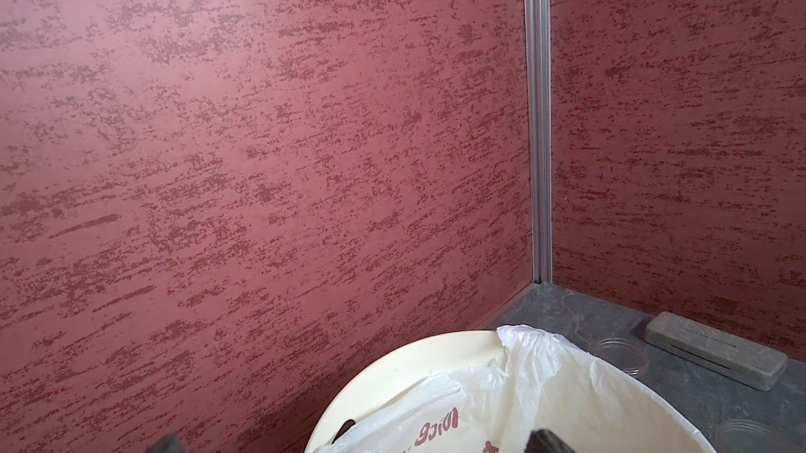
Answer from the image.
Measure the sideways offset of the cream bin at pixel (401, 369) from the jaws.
right 4.5 cm
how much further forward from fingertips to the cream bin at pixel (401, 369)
19.4 cm
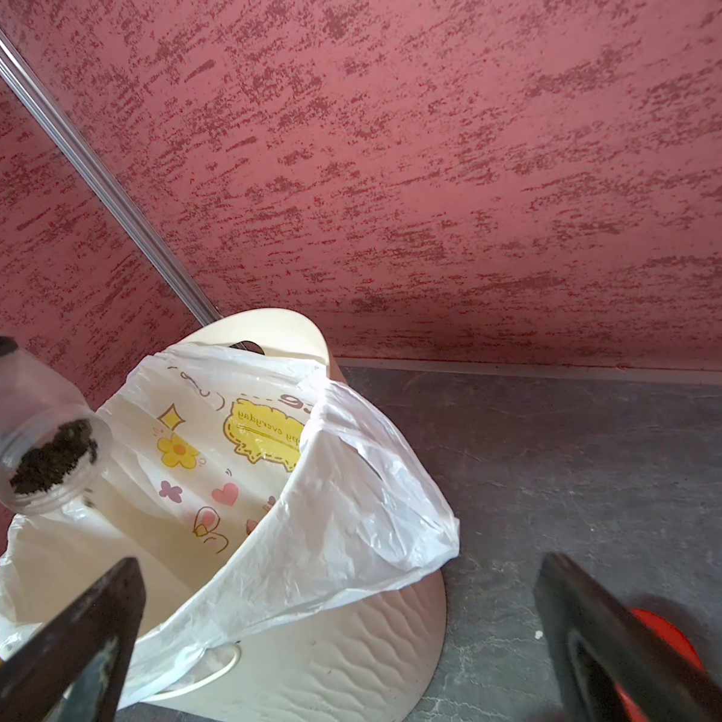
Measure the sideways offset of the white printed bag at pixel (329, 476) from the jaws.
left 0.5 cm
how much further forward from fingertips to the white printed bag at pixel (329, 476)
9.6 cm
